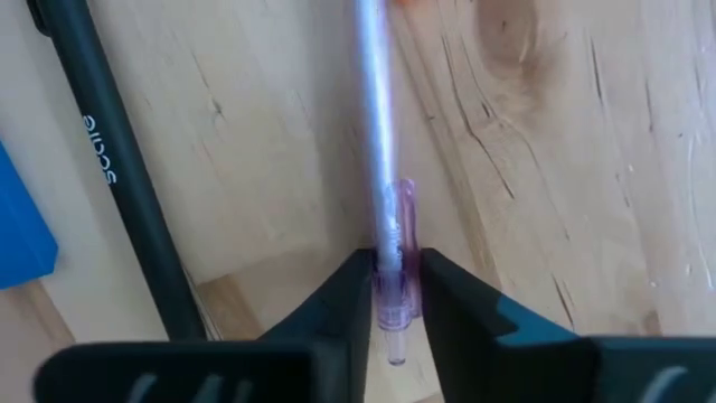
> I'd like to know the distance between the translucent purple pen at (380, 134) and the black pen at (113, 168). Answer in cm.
5.9 centimetres
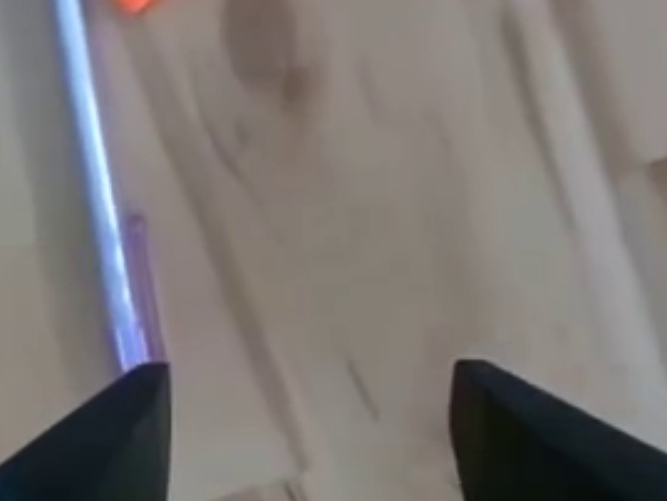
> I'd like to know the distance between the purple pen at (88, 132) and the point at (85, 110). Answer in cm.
0.5 centimetres
